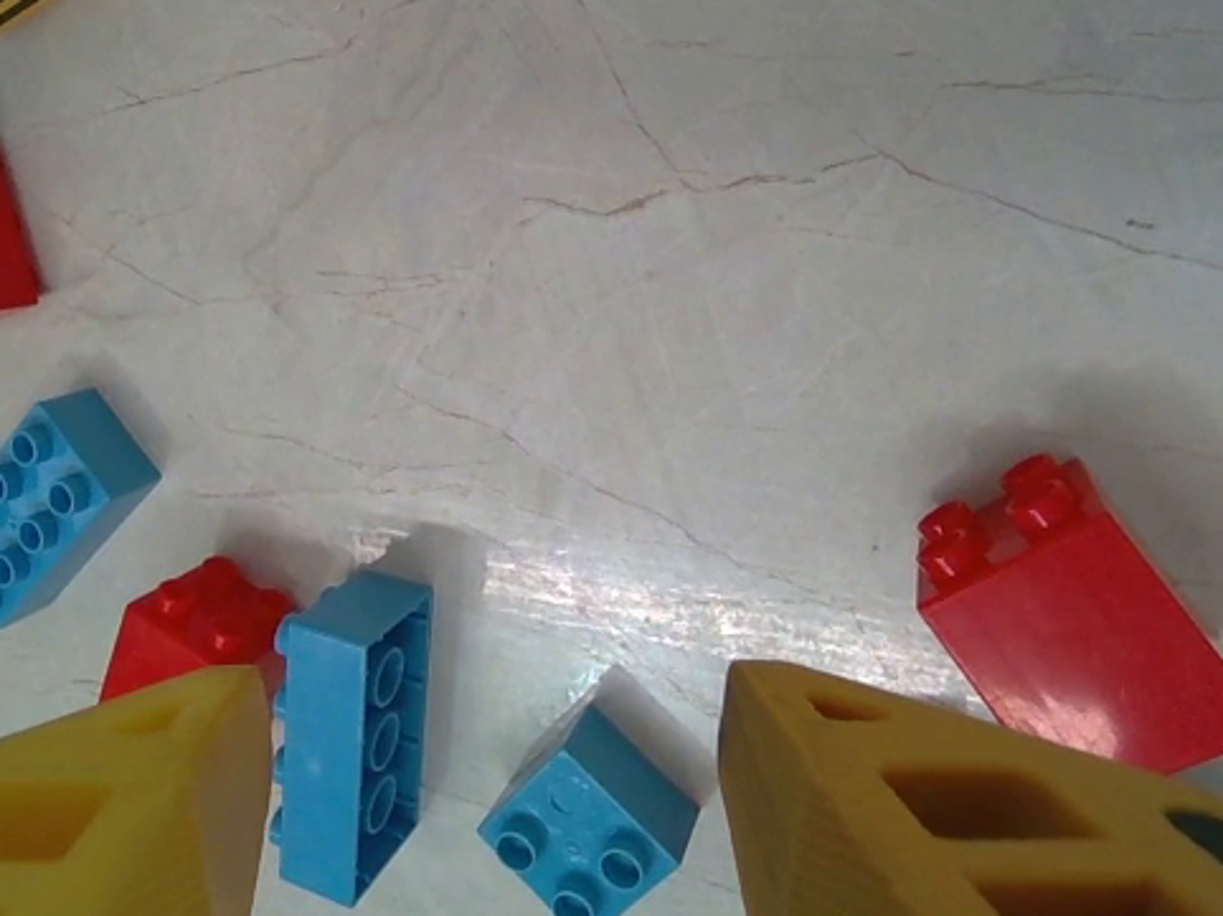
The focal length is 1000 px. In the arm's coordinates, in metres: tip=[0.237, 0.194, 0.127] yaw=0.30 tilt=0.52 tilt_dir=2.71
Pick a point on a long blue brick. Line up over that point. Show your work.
Long blue brick: pixel (356, 732)
Where the gripper would land: (716, 454)
Error right in the image ≈ -0.068 m
Error up in the image ≈ -0.058 m
Image right, in the arm's axes = (cos(yaw), sin(yaw)) = (cos(0.30), sin(0.30)) = (0.955, 0.296)
Image up, in the arm's axes = (-sin(yaw), cos(yaw)) = (-0.296, 0.955)
Move = error right × image right + error up × image up = -0.068 × (0.955, 0.296) + (-0.058) × (-0.296, 0.955) = (-0.048, -0.076) m
Target = tip + move = (0.237, 0.194) + (-0.048, -0.076) = (0.189, 0.118) m
Distance to move = √((-0.048)² + (-0.076)²) = 0.090 m
Lined up already (within 0.02 m)? 0.090 ≥ 0.02, so no
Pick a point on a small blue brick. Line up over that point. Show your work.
Small blue brick: pixel (589, 820)
Where the gripper would land: (716, 454)
Error right in the image ≈ -0.022 m
Error up in the image ≈ -0.075 m
Image right, in the arm's axes = (cos(yaw), sin(yaw)) = (cos(0.30), sin(0.30)) = (0.955, 0.296)
Image up, in the arm's axes = (-sin(yaw), cos(yaw)) = (-0.296, 0.955)
Move = error right × image right + error up × image up = -0.022 × (0.955, 0.296) + (-0.075) × (-0.296, 0.955) = (0.001, -0.078) m
Target = tip + move = (0.237, 0.194) + (0.001, -0.078) = (0.238, 0.116) m
Distance to move = √(0.001² + (-0.078)²) = 0.078 m
Lined up already (within 0.02 m)? 0.078 ≥ 0.02, so no
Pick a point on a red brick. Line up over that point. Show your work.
Red brick: pixel (1084, 620)
Where the gripper would land: (716, 454)
Error right in the image ≈ 0.060 m
Error up in the image ≈ -0.013 m
Image right, in the arm's axes = (cos(yaw), sin(yaw)) = (cos(0.30), sin(0.30)) = (0.955, 0.296)
Image up, in the arm's axes = (-sin(yaw), cos(yaw)) = (-0.296, 0.955)
Move = error right × image right + error up × image up = 0.060 × (0.955, 0.296) + (-0.013) × (-0.296, 0.955) = (0.061, 0.005) m
Target = tip + move = (0.237, 0.194) + (0.061, 0.005) = (0.298, 0.199) m
Distance to move = √(0.061² + 0.005²) = 0.061 m
Lined up already (within 0.02 m)? 0.061 ≥ 0.02, so no
